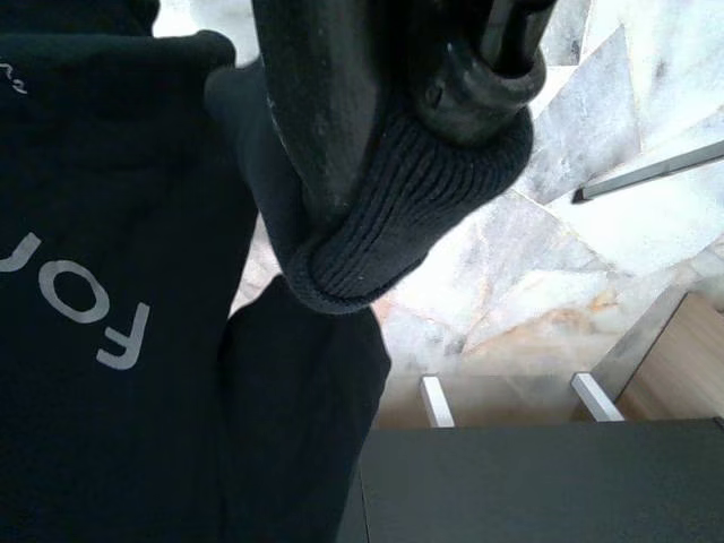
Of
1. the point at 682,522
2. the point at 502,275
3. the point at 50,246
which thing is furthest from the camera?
the point at 502,275

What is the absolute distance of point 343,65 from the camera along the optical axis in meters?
0.073

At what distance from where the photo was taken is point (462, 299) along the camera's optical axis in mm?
883

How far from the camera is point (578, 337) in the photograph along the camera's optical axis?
38.47 inches

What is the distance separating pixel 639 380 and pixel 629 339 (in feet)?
0.369

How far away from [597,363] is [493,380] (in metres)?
0.247

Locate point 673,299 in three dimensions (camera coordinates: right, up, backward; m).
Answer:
(0.669, -0.048, -0.957)

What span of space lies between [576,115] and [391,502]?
0.650 metres

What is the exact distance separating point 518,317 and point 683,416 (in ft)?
1.327

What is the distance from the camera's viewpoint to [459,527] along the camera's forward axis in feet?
1.942

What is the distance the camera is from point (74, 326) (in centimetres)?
15.7

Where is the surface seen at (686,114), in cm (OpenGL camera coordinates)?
(54.0, 26.9, -74.3)

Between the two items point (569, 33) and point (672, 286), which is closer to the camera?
point (569, 33)

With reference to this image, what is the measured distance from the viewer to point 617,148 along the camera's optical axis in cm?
75.9

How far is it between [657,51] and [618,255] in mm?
363

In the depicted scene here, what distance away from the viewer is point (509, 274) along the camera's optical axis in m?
0.867

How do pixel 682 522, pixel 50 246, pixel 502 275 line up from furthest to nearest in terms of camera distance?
pixel 502 275 → pixel 682 522 → pixel 50 246

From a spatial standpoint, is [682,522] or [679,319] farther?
[679,319]

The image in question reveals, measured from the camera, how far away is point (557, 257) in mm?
862

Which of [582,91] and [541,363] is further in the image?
[541,363]

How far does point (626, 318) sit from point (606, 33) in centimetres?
58.2

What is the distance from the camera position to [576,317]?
3.104ft

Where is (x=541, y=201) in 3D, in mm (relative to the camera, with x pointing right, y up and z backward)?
(318, 133, -795)
